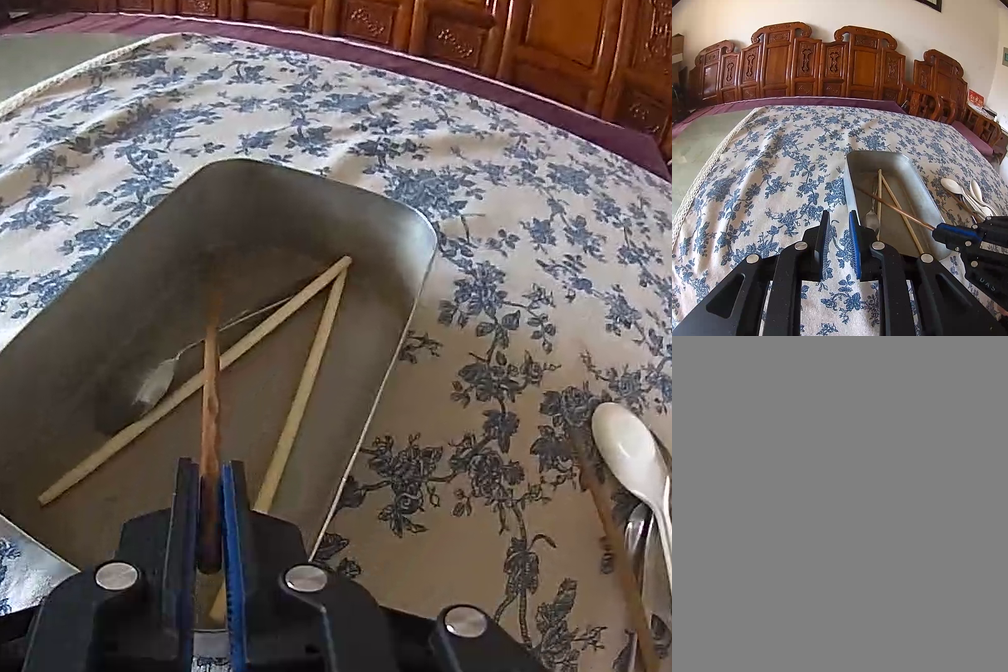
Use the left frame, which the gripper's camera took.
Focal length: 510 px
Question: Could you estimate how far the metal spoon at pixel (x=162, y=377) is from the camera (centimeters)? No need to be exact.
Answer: 21 centimeters.

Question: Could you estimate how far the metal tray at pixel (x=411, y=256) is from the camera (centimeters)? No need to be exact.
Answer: 25 centimeters.

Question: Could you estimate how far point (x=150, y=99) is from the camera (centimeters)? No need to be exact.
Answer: 42 centimeters.

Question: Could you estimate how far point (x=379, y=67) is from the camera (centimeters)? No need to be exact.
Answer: 95 centimeters.

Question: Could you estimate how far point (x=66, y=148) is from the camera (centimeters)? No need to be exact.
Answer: 34 centimeters.

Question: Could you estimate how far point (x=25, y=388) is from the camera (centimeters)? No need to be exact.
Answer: 16 centimeters.

